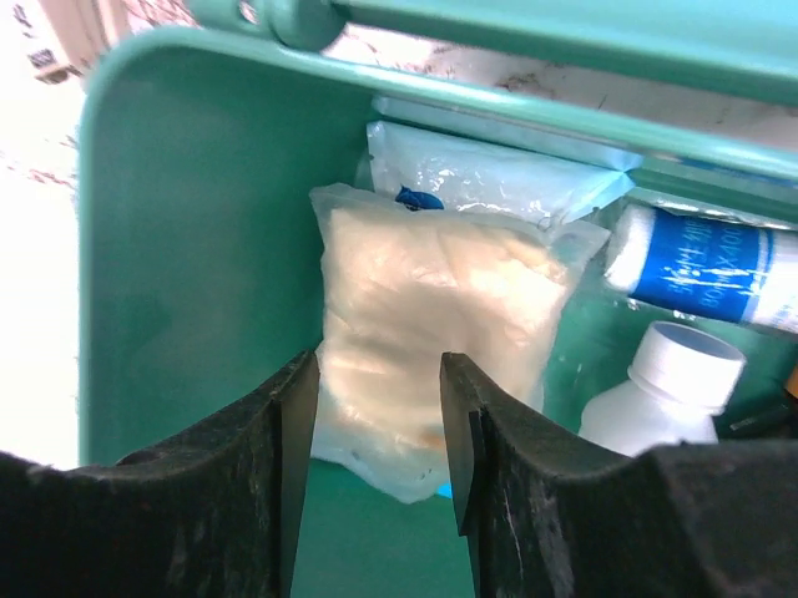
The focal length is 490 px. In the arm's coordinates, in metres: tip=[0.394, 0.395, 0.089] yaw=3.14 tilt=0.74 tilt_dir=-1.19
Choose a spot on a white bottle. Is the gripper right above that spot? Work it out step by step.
White bottle: pixel (686, 373)
Where the gripper would land: (393, 348)
Error right in the image ~ 0.090 m
Error up in the image ~ -0.003 m
Image right, in the arm's axes = (cos(yaw), sin(yaw)) = (cos(3.14), sin(3.14)) = (-1.000, 0.002)
Image up, in the arm's axes = (-sin(yaw), cos(yaw)) = (-0.002, -1.000)
Move = error right * image right + error up * image up = 0.090 * (-1.000, 0.002) + (-0.003) * (-0.002, -1.000) = (-0.090, 0.003) m
Goal = tip + move = (0.394, 0.395) + (-0.090, 0.003) = (0.304, 0.398) m
Length of the move = sqrt((-0.090)**2 + 0.003**2) = 0.090 m
Lined up (within 0.02 m)? 0.090 >= 0.02, so no
